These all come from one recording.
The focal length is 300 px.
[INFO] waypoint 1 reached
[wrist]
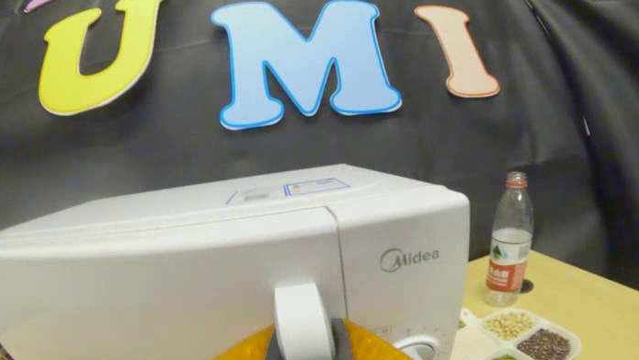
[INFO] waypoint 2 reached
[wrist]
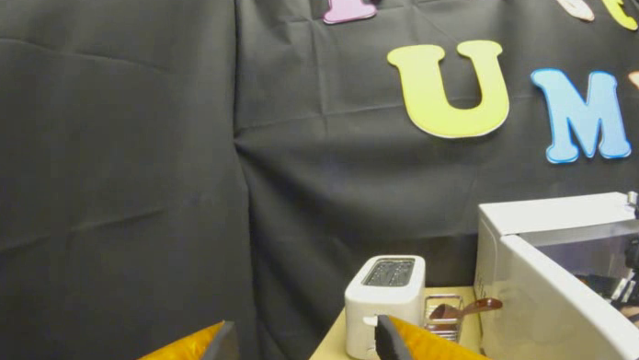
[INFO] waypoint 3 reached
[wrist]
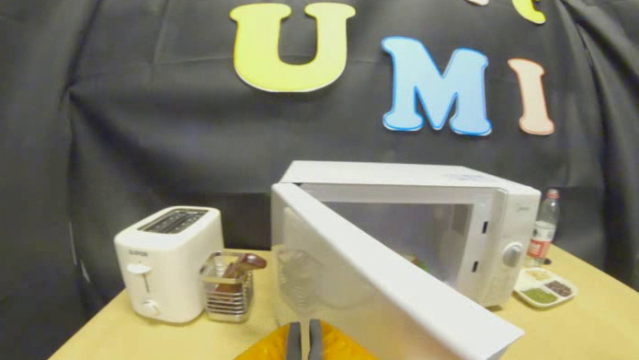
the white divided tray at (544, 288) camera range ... 49 cm.
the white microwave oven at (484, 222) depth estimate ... 45 cm.
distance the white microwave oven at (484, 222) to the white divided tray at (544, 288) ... 32 cm.
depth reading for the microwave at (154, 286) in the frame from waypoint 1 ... 13 cm.
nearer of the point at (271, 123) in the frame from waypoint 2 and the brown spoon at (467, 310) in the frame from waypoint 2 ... The brown spoon at (467, 310) in the frame from waypoint 2.
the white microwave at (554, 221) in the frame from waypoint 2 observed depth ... 42 cm.
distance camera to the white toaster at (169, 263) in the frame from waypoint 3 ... 41 cm.
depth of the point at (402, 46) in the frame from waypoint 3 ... 78 cm.
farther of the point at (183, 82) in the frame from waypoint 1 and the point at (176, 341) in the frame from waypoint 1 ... The point at (183, 82) in the frame from waypoint 1.
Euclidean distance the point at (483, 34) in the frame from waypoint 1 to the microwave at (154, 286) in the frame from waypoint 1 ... 94 cm.
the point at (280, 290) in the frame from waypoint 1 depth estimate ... 14 cm.
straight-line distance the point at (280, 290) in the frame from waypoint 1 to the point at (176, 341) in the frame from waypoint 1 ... 8 cm.
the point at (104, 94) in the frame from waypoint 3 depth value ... 66 cm.
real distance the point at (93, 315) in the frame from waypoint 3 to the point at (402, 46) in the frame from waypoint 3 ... 139 cm.
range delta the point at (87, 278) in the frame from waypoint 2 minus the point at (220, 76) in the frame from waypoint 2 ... -45 cm.
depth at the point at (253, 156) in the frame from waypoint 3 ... 77 cm.
